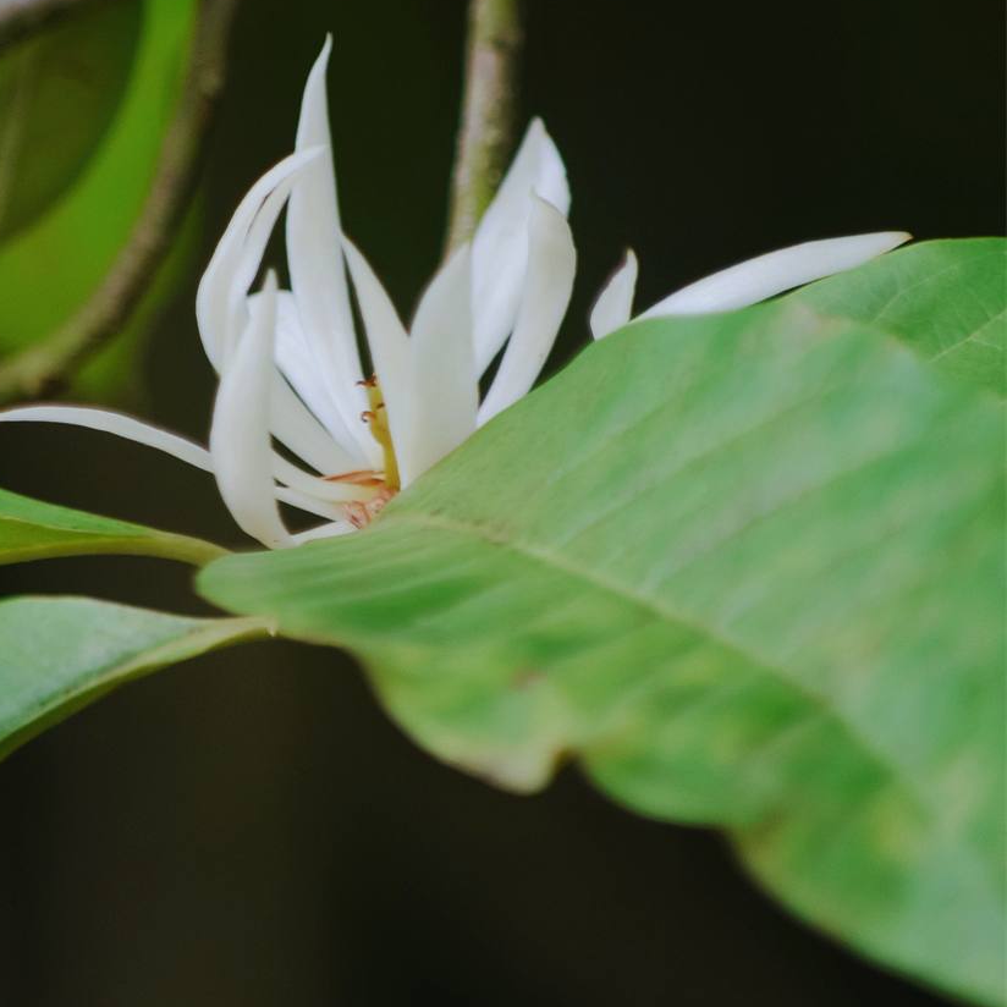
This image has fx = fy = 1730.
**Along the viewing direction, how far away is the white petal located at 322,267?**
Around 12.6 centimetres

